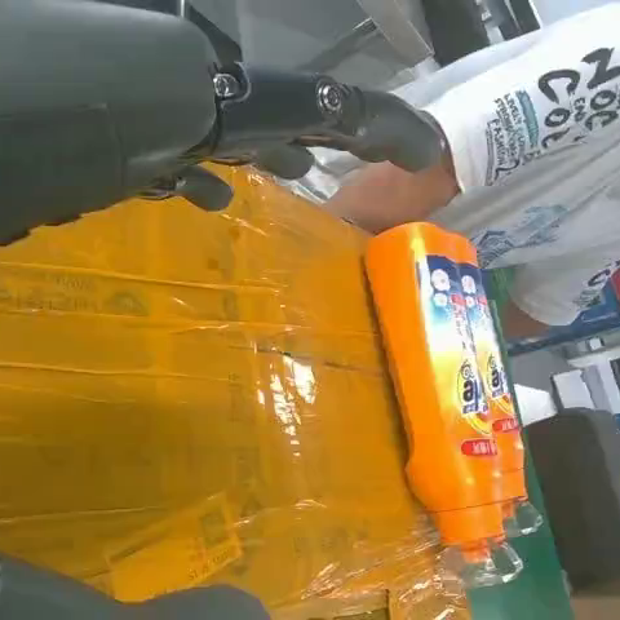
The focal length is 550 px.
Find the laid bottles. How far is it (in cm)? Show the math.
Location: (448, 375)
Edges: (405, 225), (489, 583)
Apparent size = √((489 − 405)² + (583 − 225)²) = 368 px
Physical size ≈ 29.6 cm
Depth = focal length × physical size ÷ apparent size = 550 × 29.6 ÷ 368 = 44.2 cm
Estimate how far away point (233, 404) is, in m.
0.318
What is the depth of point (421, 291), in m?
0.471
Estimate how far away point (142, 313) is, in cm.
28.5
